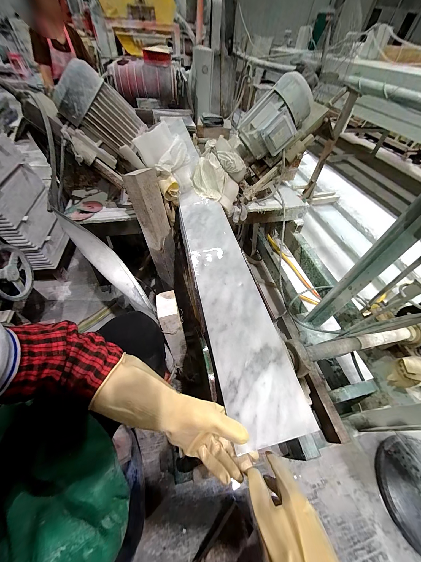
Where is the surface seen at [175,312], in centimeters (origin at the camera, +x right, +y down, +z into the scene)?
(-8.5, 7.7, 49.0)

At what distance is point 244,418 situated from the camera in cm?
34.6

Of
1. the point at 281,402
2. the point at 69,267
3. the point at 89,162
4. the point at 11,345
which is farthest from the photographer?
the point at 69,267

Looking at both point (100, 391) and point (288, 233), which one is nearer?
point (100, 391)

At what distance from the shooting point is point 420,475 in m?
0.871

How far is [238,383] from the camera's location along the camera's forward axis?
1.241ft

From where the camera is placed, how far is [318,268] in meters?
0.985

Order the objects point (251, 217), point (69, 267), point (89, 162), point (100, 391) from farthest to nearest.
1. point (69, 267)
2. point (251, 217)
3. point (89, 162)
4. point (100, 391)

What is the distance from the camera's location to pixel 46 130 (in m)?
0.556

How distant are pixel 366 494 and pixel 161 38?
9.859 ft

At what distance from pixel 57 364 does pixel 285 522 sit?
1.065 feet

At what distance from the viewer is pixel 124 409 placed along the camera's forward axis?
0.302 metres

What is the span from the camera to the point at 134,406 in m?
0.303

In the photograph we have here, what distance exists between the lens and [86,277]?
1.356 m

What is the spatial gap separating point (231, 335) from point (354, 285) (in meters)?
0.489

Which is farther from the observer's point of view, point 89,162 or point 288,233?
point 288,233

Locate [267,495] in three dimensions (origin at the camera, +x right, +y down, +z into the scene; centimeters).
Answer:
(7.1, 26.6, 24.9)

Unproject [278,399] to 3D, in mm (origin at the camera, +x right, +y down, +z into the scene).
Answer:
(124, 217, 369)

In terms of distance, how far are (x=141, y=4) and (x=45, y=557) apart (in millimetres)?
2260

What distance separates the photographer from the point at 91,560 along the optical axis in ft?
0.783

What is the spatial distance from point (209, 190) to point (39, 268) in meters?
1.046

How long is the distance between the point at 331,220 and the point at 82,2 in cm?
267.2
